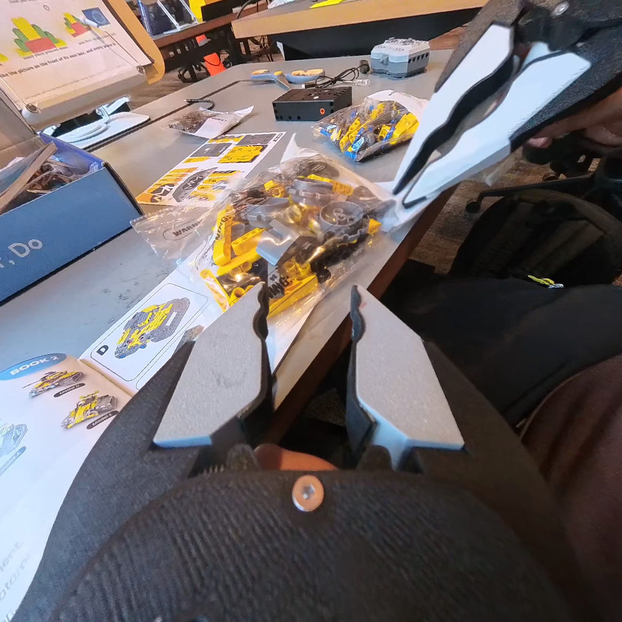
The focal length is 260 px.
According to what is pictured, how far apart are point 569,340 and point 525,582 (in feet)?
0.775

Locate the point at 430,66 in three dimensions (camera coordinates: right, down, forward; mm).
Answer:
(206, -420, 449)

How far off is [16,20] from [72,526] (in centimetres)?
67.8

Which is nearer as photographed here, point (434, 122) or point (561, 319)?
point (434, 122)

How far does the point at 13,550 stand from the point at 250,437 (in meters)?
0.104

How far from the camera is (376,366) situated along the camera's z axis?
83 millimetres

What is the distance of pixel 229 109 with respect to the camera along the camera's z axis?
49.2 centimetres

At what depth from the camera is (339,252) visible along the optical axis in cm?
17.8

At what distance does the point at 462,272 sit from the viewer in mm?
761

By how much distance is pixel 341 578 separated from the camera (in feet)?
0.132

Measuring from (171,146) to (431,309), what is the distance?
1.502 feet

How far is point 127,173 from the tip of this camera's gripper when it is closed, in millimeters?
387

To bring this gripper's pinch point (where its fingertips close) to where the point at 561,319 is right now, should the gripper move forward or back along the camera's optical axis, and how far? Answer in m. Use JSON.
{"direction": "forward", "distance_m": 0.065}

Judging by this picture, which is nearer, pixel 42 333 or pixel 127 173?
pixel 42 333

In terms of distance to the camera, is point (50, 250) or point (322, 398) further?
point (322, 398)

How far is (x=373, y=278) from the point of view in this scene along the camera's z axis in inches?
7.00

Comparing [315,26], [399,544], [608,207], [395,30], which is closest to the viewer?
[399,544]

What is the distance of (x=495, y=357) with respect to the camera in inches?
8.64

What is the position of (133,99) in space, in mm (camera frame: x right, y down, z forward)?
(-2423, -2893, 3571)

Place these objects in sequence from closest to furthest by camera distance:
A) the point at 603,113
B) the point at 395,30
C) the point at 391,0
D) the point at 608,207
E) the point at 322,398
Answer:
the point at 603,113, the point at 322,398, the point at 391,0, the point at 395,30, the point at 608,207

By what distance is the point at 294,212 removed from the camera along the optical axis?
176 millimetres

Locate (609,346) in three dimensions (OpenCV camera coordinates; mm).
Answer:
(218, 26, 190)

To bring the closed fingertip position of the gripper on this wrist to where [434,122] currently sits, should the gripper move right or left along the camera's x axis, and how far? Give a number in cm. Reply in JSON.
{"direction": "right", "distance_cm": 8.2}

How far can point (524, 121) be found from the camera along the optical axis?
14.3 cm

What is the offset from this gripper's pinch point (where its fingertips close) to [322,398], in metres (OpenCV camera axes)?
(0.017, 0.140, 0.218)

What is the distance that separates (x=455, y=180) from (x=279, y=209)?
0.388 ft

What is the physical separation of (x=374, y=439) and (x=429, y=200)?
17.6 cm
